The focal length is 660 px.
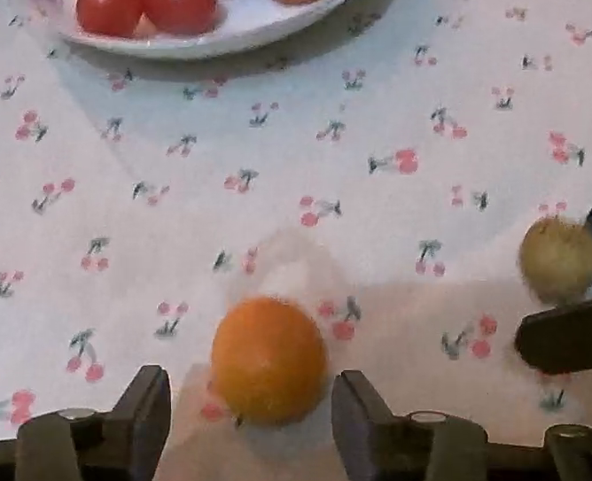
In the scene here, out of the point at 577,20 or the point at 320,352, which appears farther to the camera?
the point at 577,20

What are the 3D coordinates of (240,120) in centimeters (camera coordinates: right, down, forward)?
(-2.2, -4.8, 25.8)

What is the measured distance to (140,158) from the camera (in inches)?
9.77

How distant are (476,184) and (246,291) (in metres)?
0.091

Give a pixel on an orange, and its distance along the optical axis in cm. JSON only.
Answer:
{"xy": [269, 362], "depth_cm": 15.9}

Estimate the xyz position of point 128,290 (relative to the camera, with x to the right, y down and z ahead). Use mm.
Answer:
(-55, 16, 213)

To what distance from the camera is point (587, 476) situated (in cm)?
8.0

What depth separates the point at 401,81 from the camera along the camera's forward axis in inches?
10.46

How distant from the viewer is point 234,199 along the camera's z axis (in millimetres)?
233

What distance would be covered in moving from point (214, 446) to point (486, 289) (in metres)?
0.097

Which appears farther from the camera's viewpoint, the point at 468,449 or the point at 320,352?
the point at 320,352

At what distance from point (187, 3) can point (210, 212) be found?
0.329ft

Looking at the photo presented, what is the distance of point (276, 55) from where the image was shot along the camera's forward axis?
28.1 cm

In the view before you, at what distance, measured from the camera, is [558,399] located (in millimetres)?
180

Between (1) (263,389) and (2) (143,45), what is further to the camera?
(2) (143,45)

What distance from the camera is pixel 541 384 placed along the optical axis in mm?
184

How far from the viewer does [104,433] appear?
11.0 centimetres

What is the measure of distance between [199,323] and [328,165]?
7.7 centimetres
